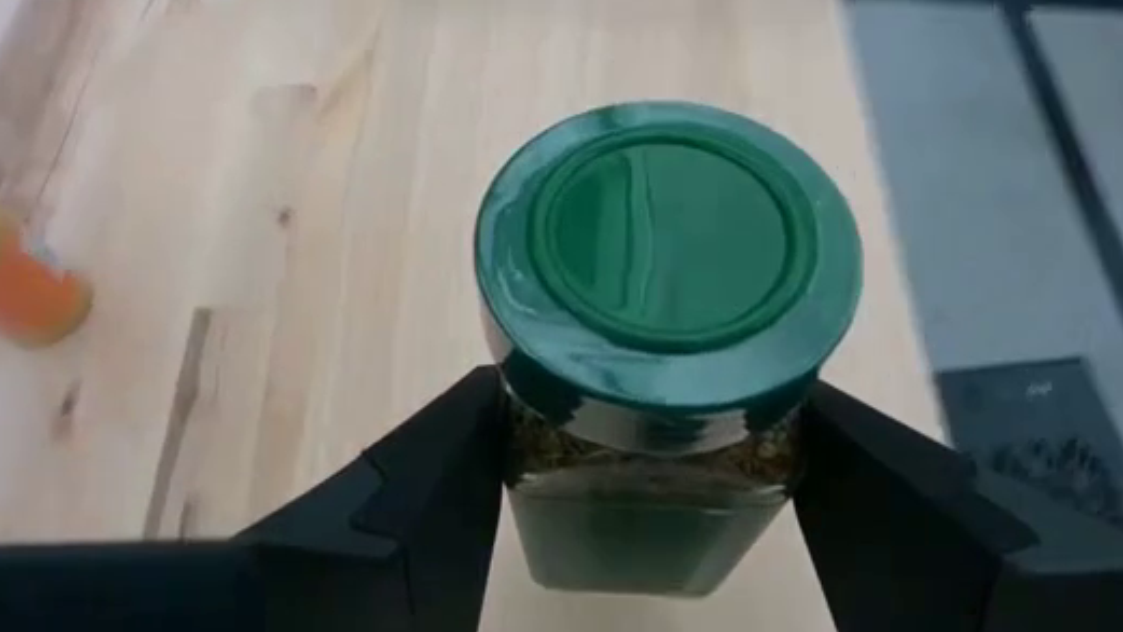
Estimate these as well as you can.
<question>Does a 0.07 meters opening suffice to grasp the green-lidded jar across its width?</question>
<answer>Yes.</answer>
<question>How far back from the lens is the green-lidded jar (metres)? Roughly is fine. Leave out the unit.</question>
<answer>0.08</answer>
